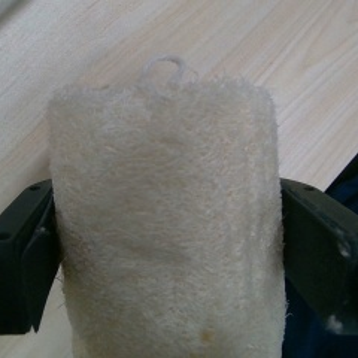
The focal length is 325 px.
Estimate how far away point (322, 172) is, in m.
0.198
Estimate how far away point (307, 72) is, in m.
0.180
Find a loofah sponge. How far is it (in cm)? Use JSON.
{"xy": [164, 224], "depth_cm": 7.3}
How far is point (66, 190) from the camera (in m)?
0.079
